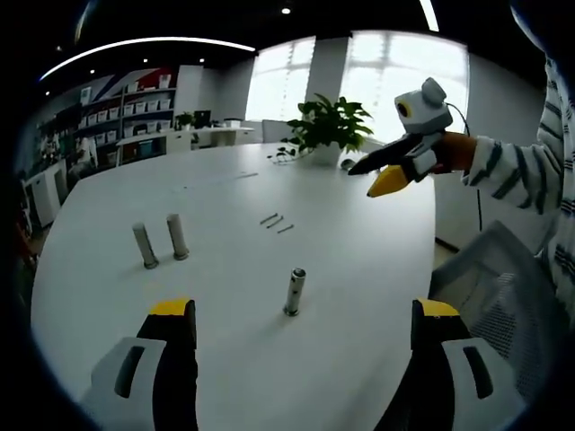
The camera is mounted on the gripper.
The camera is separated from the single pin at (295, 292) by 0.176 m.
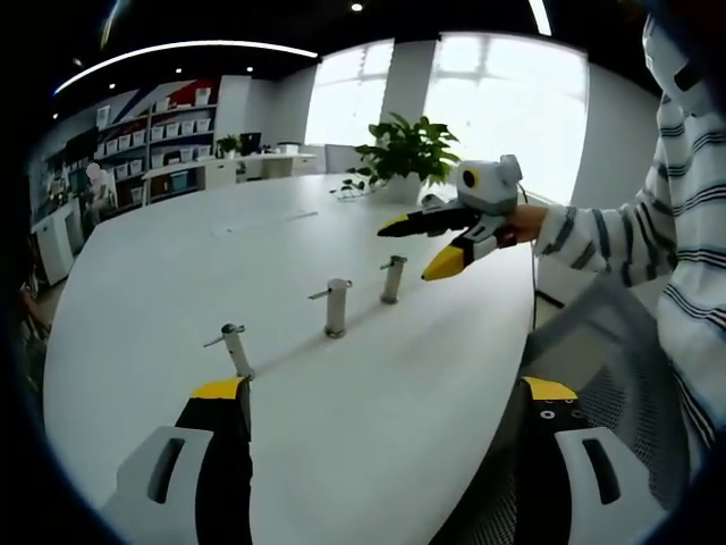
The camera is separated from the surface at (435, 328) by 0.303 m.
